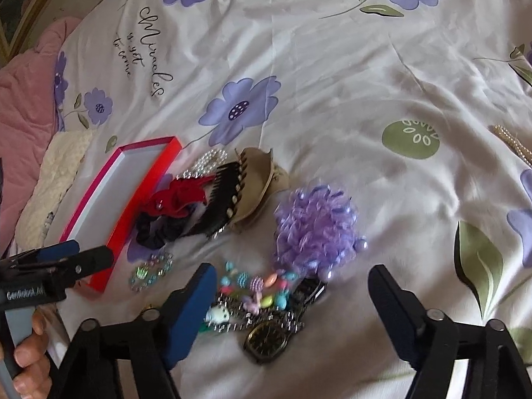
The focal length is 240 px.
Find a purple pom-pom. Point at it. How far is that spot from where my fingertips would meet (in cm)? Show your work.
Where the fingertips would meet: pixel (292, 268), depth ≈ 12.9 cm
Purple pom-pom: pixel (317, 228), depth ≈ 17.5 cm
Forward = object depth − fingertip depth = 17.5 − 12.9 = 4.6 cm
Right of the fingertips ≈ 1.9 cm
Down from the fingertips ≈ -1.8 cm
Straight-line distance = √(forward² + right² + down²) = √(4.6² + 1.9² + (-1.8)²) = 5.3 cm
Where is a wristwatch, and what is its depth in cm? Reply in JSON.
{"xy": [267, 340], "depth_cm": 15.7}
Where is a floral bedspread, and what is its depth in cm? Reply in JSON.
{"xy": [364, 92], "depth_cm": 31.5}
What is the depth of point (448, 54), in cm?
31.7
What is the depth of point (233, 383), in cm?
13.2
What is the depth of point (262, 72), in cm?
41.8
